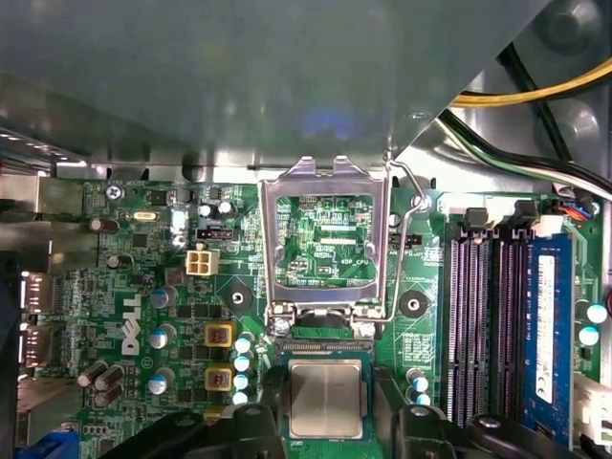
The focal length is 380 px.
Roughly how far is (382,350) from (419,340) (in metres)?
0.016

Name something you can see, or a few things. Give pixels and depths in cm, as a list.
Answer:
- cpu (326,399): 15.4 cm
- green motherboard (144,287): 16.4 cm

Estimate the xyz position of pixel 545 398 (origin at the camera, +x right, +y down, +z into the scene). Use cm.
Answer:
(8.8, 6.1, 13.8)

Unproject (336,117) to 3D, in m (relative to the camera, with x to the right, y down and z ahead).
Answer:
(0.008, -0.031, 0.101)

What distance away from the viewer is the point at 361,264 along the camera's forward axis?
0.163 m

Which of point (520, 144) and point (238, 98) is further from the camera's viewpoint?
point (520, 144)

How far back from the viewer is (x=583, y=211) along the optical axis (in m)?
0.150

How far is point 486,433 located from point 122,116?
0.132 meters

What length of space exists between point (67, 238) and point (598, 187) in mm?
213

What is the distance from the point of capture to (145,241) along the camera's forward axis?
6.49 inches

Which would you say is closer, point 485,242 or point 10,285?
point 10,285

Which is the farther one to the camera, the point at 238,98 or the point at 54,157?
the point at 54,157

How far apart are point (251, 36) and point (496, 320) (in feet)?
0.480

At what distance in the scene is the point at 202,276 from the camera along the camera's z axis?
0.164m

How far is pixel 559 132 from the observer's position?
168 millimetres

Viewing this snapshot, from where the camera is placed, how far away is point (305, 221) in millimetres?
164

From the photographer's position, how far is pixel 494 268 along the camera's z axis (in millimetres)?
157

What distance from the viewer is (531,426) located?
0.147 metres
